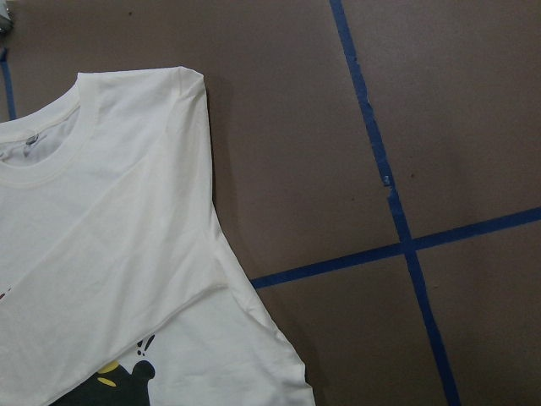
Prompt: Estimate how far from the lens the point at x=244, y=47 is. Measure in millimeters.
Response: 393

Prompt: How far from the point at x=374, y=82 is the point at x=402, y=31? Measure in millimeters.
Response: 51

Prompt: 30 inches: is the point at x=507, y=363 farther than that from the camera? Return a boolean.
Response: False

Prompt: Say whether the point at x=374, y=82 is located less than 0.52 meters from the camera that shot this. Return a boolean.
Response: True

